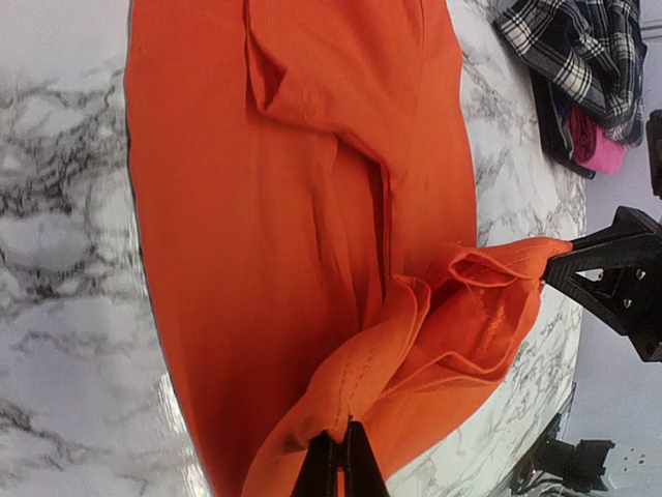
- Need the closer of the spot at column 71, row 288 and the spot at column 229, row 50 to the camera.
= spot at column 71, row 288
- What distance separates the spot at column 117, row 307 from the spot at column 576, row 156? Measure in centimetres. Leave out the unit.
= 48.3
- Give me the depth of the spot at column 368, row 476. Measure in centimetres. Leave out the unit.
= 6.4
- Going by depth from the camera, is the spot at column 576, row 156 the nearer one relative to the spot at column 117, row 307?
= No
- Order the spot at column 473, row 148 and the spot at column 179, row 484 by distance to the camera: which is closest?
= spot at column 179, row 484
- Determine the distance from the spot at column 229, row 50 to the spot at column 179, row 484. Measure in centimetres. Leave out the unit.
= 21.0
